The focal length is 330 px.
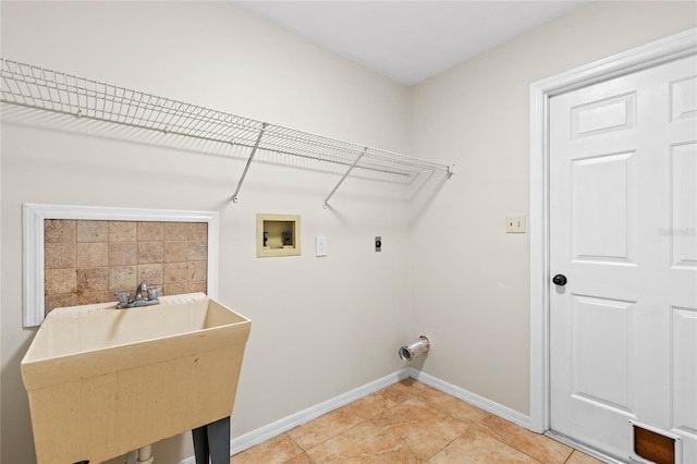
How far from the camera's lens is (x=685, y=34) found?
1.41 meters

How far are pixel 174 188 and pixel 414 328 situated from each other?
1920mm

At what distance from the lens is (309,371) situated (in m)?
2.02

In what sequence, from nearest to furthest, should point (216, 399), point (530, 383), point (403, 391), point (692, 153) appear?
point (216, 399)
point (692, 153)
point (530, 383)
point (403, 391)

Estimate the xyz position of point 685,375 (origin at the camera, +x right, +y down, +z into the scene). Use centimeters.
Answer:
(148, 63, 145)

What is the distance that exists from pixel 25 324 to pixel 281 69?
1.65 meters

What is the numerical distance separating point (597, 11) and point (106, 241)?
2535 millimetres

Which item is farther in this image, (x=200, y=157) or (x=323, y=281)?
(x=323, y=281)

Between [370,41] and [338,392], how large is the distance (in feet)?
7.27

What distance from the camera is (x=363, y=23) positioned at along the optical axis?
1.84 m

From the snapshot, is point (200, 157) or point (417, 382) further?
point (417, 382)

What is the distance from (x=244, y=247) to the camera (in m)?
1.75

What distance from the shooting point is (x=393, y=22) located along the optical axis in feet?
6.00

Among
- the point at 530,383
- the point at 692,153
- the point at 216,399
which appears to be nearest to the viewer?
the point at 216,399

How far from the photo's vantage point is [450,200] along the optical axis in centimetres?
230

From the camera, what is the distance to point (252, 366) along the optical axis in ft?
5.85

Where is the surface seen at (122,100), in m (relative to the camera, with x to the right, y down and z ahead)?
(-0.92, -0.54, 1.35)

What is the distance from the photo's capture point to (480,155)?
7.00 ft

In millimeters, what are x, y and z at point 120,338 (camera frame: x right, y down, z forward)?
(-904, 421, 1314)

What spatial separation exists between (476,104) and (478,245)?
923mm

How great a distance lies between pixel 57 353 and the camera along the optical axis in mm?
1184

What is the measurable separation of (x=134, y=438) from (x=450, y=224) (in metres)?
2.00
